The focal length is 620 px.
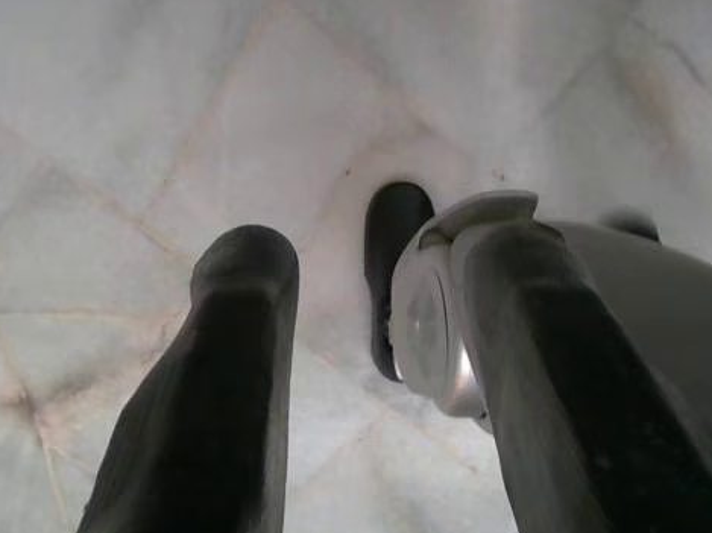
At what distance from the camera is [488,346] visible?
91mm

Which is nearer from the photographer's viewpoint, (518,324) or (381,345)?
(518,324)

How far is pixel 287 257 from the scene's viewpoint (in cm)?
9.5

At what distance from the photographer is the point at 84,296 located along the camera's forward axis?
589 millimetres

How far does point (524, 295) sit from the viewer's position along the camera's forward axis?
81 millimetres

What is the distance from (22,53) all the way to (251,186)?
0.24 metres

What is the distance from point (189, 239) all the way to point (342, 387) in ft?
0.67

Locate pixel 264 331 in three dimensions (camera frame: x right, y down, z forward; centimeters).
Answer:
(-1.1, 0.8, 7.3)

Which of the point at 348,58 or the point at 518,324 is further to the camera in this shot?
the point at 348,58

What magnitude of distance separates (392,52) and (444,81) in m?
0.06

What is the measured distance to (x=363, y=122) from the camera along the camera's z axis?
22.08 inches

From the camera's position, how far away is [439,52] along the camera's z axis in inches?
21.91

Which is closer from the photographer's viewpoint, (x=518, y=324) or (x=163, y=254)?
(x=518, y=324)

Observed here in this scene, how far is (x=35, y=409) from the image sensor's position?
60.6 cm

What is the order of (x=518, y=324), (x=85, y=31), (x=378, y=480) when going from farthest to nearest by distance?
(x=378, y=480)
(x=85, y=31)
(x=518, y=324)

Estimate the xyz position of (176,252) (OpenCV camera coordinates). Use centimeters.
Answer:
(-17.0, -1.3, 58.2)

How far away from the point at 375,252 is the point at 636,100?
286 mm

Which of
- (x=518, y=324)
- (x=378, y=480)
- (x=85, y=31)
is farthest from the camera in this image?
(x=378, y=480)

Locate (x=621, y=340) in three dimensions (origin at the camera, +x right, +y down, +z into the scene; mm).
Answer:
(30, 8, 71)

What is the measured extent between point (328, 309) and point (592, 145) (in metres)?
0.29

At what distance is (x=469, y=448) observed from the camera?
2.039 feet

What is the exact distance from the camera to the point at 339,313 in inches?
23.30

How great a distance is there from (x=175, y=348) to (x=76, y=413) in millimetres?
609
